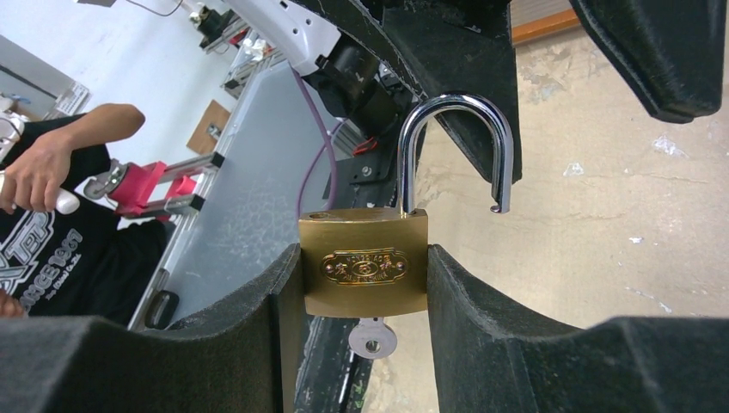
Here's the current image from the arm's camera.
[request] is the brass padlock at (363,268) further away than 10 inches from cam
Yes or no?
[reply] no
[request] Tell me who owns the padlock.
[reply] Can't tell from the photo.
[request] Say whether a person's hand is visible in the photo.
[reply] Yes, it is.
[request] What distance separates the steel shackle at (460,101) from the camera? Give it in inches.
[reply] 4.9 inches
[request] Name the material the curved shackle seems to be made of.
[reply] Shiny metal, likely steel.
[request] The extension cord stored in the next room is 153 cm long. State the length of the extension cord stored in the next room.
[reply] The extension cord is 153 cm long.
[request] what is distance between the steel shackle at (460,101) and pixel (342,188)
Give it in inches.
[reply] 16.3 inches
